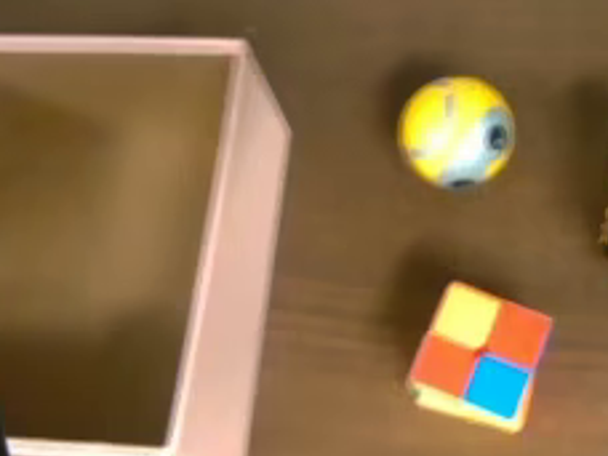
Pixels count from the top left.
Q: Is the breadth of the multicoloured cube smaller than 10 cm? True or false?
A: true
Q: Would a 3.5 cm slot accommodate the yellow ball widthwise? True or false?
A: false
Q: Depth estimate for the yellow ball, please. Answer in cm.
A: about 43.1 cm
